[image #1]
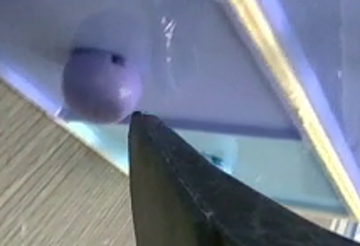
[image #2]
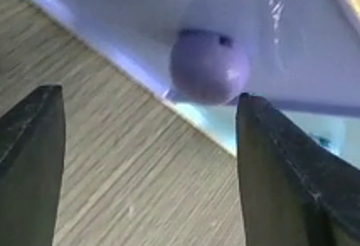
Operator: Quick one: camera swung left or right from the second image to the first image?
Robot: right
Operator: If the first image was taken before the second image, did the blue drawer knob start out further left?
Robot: yes
